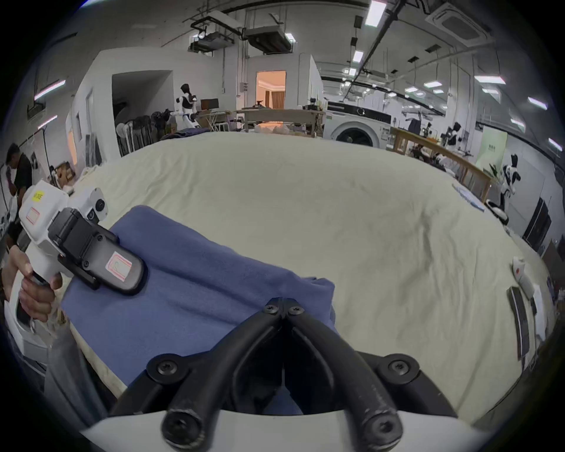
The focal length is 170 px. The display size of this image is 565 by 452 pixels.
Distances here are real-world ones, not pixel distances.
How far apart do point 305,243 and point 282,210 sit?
7.5 centimetres

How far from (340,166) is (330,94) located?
8.644 meters

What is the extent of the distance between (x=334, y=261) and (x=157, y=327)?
9.05 inches

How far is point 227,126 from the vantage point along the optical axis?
12.126ft

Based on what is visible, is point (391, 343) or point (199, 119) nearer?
point (391, 343)

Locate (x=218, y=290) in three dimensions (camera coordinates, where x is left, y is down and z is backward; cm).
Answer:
(7.6, 7.7, -18.0)

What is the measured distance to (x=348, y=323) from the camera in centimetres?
12.9

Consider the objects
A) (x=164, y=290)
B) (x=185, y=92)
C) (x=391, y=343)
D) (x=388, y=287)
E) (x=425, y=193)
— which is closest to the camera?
(x=391, y=343)

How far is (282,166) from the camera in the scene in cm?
41.2

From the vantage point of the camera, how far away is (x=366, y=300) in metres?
0.146

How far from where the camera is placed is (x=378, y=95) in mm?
5314

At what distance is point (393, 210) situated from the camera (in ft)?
0.916

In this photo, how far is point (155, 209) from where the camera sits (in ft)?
0.814

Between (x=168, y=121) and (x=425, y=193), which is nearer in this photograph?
(x=425, y=193)

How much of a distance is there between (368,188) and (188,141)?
0.874 metres

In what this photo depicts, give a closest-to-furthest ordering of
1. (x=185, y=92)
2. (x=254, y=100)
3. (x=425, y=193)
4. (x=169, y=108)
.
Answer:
(x=425, y=193)
(x=185, y=92)
(x=169, y=108)
(x=254, y=100)

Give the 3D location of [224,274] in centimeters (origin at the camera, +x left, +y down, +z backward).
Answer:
(6.7, 5.6, -18.2)

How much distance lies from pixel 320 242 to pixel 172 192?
302 millimetres

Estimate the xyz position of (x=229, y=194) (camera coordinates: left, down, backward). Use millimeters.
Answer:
(95, -56, -291)

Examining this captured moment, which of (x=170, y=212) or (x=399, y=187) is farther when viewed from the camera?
(x=399, y=187)

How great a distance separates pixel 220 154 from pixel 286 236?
43.9cm

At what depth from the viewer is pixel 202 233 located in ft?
0.697

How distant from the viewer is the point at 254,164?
0.418m
